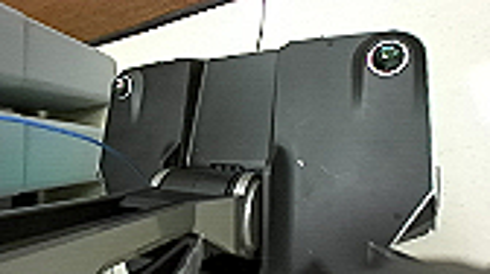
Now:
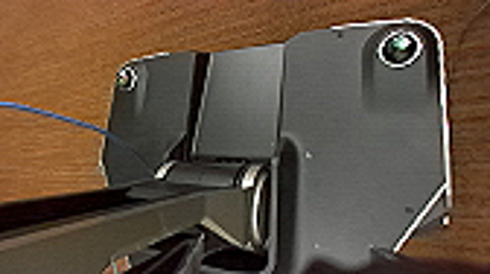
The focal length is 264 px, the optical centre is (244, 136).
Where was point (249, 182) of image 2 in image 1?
[240, 190]
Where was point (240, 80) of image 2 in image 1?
[234, 88]
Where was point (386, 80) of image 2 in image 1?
[375, 88]
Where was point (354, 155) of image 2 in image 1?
[344, 163]
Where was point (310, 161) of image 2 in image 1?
[302, 169]
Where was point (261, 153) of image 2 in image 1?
[254, 159]
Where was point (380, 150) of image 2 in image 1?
[370, 157]
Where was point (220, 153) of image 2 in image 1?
[214, 159]
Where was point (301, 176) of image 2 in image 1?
[293, 183]
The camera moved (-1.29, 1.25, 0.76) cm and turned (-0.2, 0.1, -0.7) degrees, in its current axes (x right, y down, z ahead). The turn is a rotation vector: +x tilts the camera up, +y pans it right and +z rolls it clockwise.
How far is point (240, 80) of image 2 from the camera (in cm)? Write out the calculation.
Match in image 1: (234, 88)
Lens distortion: small
With the camera's turn undone = (234, 88) rotated by (0.2, -0.1, 0.7) degrees = (234, 87)
Parallax in y = 87 − 80 = 7 px, too small to triangulate
Estimated depth ≈ 54.0 cm
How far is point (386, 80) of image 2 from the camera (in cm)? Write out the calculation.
Match in image 1: (375, 88)
Lens distortion: small
With the camera's turn undone = (375, 88) rotated by (0.2, -0.1, 0.7) degrees = (375, 89)
Parallax in x = 375 − 386 = -11 px
Pixels from centre = 375 − 244 = 131 px
Depth = (focal length × move right − pixels from centre × move ahead) / parallax = (264 × (-1.29) − 131 × 0.76) / (-11) = (-340.56 − 99.56) / (-11) = -440.12 / (-11) = 40.0 cm
